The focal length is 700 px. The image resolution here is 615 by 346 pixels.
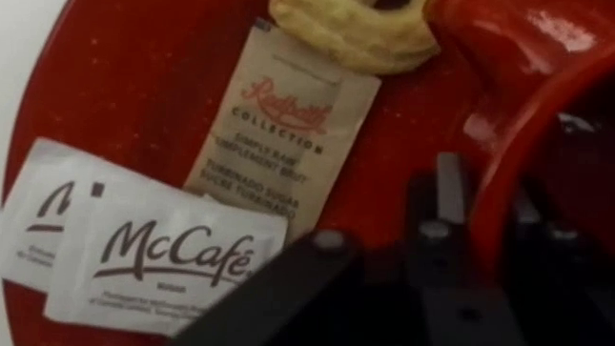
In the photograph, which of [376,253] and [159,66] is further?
[159,66]

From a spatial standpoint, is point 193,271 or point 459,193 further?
point 193,271

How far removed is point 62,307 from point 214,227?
0.164ft

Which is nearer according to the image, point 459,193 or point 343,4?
point 459,193

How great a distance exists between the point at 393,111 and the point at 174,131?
0.224 feet

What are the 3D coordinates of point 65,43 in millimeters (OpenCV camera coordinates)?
(-71, -38, 207)

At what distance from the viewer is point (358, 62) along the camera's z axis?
202 mm

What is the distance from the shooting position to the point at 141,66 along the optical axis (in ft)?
0.688

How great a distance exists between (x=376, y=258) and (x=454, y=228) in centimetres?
1.6

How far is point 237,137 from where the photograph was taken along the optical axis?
0.217m

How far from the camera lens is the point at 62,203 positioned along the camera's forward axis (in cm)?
21.4

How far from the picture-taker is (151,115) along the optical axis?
0.707 ft

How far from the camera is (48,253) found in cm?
21.4

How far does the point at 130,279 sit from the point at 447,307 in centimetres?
13.7

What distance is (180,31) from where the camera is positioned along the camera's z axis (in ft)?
0.681

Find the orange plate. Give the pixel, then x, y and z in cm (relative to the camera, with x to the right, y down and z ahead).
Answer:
(153, 50), at (-4.6, -3.7, 20.9)

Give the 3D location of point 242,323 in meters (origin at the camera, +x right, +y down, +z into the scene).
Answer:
(-0.009, 0.022, 0.105)

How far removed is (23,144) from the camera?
0.213 m
